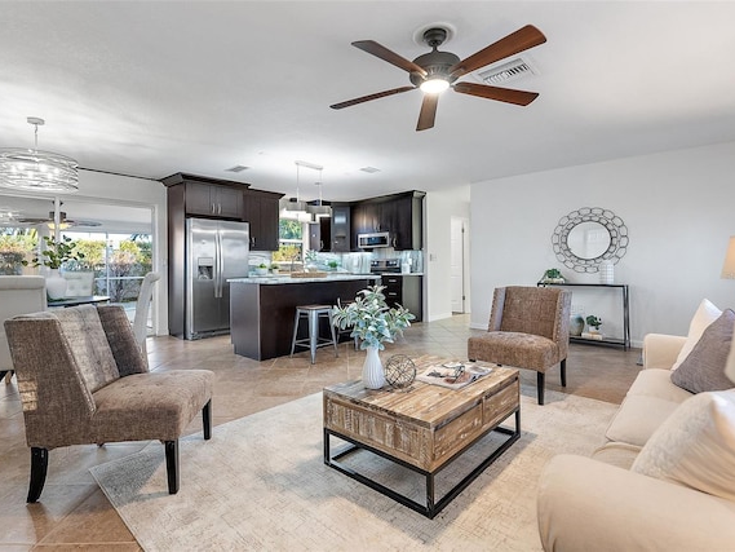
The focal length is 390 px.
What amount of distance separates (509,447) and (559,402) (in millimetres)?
997

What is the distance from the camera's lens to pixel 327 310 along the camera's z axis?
4.50m

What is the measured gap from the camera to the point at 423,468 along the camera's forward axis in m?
1.71

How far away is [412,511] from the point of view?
5.71ft

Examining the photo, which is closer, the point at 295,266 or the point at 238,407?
the point at 238,407

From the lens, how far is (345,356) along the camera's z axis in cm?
462

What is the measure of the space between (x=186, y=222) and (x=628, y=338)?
6217 millimetres

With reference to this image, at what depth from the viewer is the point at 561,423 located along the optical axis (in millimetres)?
2686

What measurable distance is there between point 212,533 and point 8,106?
364 centimetres

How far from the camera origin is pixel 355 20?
6.93 feet

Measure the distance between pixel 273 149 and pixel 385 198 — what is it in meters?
3.47

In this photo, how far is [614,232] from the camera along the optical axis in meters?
5.23

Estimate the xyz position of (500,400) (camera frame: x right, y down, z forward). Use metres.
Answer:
(0.76, 0.71, 2.26)

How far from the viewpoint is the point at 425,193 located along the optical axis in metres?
7.34

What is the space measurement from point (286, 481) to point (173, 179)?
5044 millimetres

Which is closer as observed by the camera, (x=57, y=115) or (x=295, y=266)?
(x=57, y=115)

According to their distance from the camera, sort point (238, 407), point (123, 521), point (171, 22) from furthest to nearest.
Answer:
point (238, 407) → point (171, 22) → point (123, 521)

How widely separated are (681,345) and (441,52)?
7.59 ft

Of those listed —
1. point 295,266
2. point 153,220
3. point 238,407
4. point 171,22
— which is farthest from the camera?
point 295,266

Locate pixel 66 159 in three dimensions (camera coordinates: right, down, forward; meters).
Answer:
(-2.64, -1.02, 3.36)

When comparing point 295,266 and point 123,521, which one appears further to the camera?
point 295,266

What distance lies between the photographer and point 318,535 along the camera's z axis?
1587 millimetres

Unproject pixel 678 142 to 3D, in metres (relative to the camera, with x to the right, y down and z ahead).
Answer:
(3.46, -1.48, 4.44)
